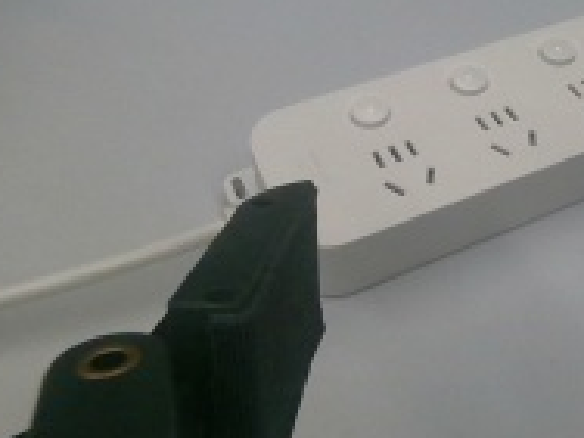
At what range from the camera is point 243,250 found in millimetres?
84

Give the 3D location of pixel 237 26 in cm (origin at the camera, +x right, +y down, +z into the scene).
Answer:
(-2.6, -9.5, 33.9)

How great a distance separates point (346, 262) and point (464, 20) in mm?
169

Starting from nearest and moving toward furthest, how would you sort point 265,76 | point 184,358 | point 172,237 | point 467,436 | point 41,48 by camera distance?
point 184,358 → point 467,436 → point 172,237 → point 265,76 → point 41,48

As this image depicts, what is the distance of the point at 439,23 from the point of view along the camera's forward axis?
0.328 metres

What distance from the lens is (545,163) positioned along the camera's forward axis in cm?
22.8

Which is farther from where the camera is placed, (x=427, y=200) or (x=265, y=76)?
(x=265, y=76)

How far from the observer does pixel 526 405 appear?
0.211m

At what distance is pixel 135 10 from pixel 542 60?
8.06 inches

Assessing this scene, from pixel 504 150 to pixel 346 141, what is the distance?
5.7 centimetres

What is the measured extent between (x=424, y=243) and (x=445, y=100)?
0.058 m

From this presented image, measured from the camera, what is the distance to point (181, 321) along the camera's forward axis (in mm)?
74

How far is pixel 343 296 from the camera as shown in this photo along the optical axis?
0.241m

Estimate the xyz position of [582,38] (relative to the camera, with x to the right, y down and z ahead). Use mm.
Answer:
(123, -77, 267)

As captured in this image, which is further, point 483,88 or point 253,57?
point 253,57

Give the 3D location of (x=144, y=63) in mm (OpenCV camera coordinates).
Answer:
(-67, -73, 328)

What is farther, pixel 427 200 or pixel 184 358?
pixel 427 200

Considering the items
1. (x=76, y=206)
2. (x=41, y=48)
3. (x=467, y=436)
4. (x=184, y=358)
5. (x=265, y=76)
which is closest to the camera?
(x=184, y=358)

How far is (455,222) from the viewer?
23.2 cm

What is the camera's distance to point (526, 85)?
253 millimetres

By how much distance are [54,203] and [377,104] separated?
5.15 inches

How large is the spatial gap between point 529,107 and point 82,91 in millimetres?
197

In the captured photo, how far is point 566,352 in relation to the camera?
21.9 cm
